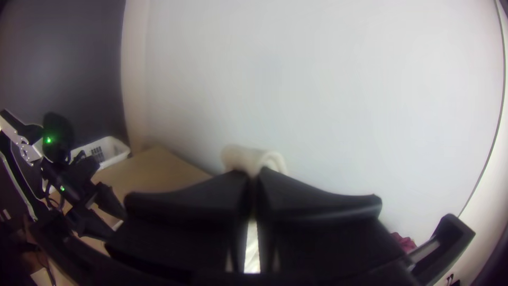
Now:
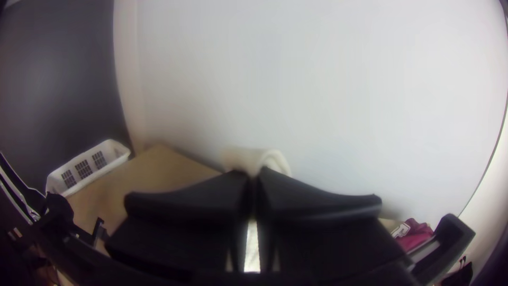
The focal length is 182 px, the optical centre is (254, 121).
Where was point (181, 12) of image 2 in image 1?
[190, 22]
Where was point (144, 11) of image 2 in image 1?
[154, 15]
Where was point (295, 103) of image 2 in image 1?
[290, 117]
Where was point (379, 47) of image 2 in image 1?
[372, 70]
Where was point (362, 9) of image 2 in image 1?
[359, 33]
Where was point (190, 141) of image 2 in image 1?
[188, 145]
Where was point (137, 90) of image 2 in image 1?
[140, 91]
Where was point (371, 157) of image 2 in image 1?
[358, 172]
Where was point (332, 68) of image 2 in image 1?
[326, 87]
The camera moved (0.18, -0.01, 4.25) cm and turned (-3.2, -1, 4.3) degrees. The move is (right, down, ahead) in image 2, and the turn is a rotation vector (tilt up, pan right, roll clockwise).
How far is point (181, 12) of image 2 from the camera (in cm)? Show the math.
Match in image 1: (190, 22)
Lens distortion: too large to triangulate
Estimated depth: about 63.2 cm
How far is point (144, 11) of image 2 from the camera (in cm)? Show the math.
Match in image 1: (154, 15)
Lens distortion: too large to triangulate
Estimated depth: about 76.0 cm
